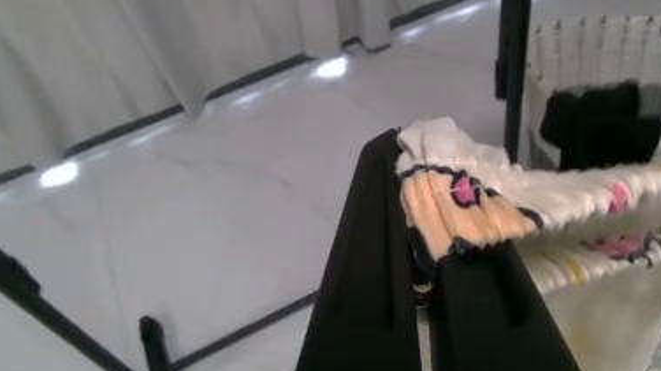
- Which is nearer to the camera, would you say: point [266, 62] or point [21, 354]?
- Point [21, 354].
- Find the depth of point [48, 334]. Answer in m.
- 1.23 metres.
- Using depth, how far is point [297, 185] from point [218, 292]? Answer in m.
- 0.31 metres.
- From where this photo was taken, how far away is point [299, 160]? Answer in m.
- 1.43 metres.
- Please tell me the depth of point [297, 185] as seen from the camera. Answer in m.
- 1.38 metres.
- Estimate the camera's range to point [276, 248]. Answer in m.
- 1.28 metres.
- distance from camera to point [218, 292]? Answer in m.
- 1.23 metres.
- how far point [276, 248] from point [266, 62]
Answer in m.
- 0.60 metres.
